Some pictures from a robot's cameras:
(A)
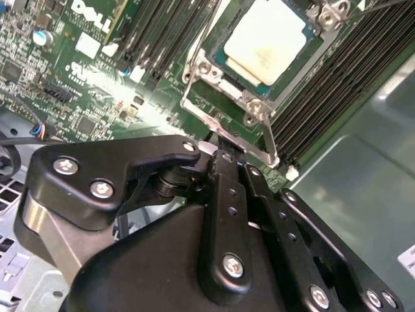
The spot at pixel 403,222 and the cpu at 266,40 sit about 13.1 centimetres from each other.
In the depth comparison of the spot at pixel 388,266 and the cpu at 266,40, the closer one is the spot at pixel 388,266.
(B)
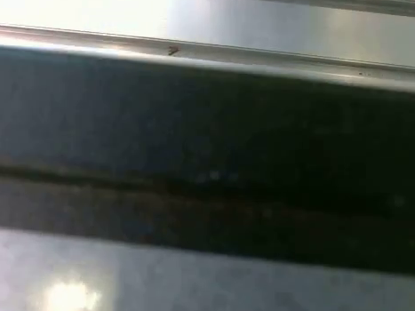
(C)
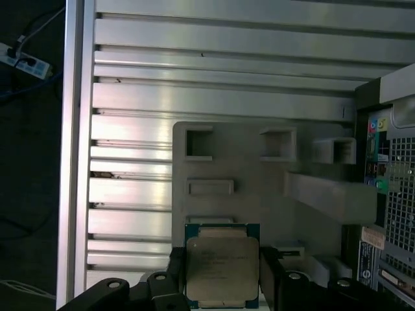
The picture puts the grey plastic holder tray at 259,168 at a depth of 32.1 centimetres.
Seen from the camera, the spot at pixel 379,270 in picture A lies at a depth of 12.7 centimetres.
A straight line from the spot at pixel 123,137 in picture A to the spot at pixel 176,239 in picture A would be 14.6 centimetres long.
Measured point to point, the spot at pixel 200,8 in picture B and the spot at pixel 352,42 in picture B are 9.2 centimetres apart.
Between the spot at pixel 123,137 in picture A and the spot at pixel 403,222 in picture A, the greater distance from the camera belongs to the spot at pixel 123,137 in picture A.
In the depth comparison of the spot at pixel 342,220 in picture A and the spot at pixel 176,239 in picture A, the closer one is the spot at pixel 176,239 in picture A.
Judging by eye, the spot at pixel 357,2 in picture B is 21.4 centimetres from the camera.
